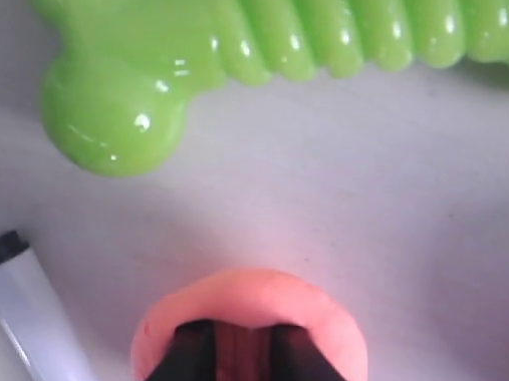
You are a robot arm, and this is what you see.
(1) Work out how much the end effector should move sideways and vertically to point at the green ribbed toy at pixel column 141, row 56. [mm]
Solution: 21 mm to the left, 69 mm up
